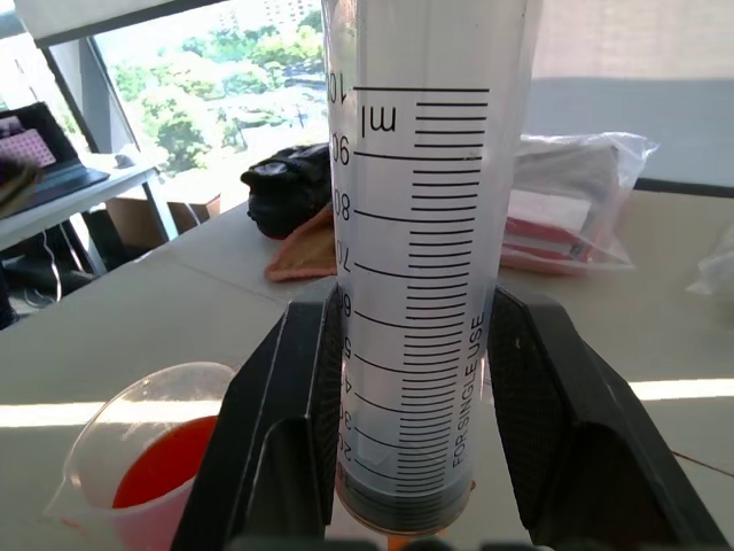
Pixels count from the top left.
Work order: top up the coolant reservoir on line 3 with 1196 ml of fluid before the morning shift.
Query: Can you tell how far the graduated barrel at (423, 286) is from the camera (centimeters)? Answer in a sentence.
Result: The graduated barrel at (423, 286) is at a depth of 8.2 centimeters.
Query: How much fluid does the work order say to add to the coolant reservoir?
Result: The work order says to add 1196 ml of fluid.
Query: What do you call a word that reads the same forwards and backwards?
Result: A palindrome
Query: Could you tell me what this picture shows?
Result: A black gripper holds a large clear syringe with ml markings above a table, with a cup of red liquid nearby and a sunny window behind.
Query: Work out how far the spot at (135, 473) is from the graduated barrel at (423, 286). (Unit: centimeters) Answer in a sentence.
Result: Measured point to point, the spot at (135, 473) and the graduated barrel at (423, 286) are 26.1 centimeters apart.
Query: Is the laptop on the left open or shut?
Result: Open
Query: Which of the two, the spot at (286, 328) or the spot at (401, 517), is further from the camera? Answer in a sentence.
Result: Between the spot at (286, 328) and the spot at (401, 517), the more distant from the lens is the spot at (401, 517).
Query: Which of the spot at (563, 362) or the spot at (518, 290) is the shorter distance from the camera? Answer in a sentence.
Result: In the depth comparison of the spot at (563, 362) and the spot at (518, 290), the closer one is the spot at (563, 362).
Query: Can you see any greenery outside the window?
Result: Yes, there are trees.
